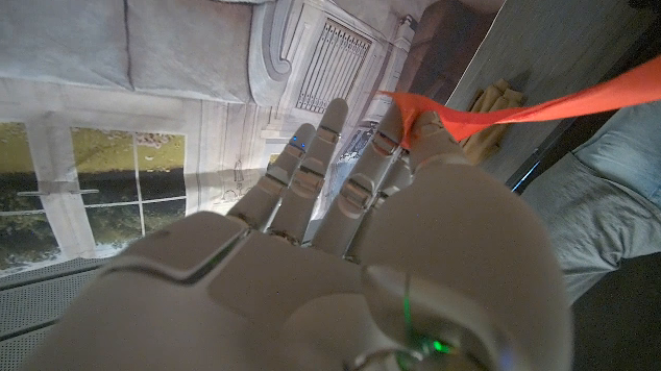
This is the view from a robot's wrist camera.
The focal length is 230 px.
The actual distance between the surface at 157,198 and the surface at 540,191 is close to 1.194 metres.
Straight-line distance, the surface at 396,23 to the surface at 209,181: 0.573 metres.
The surface at 560,13 and the surface at 540,191 differ in depth, and the closer of them is the surface at 540,191.
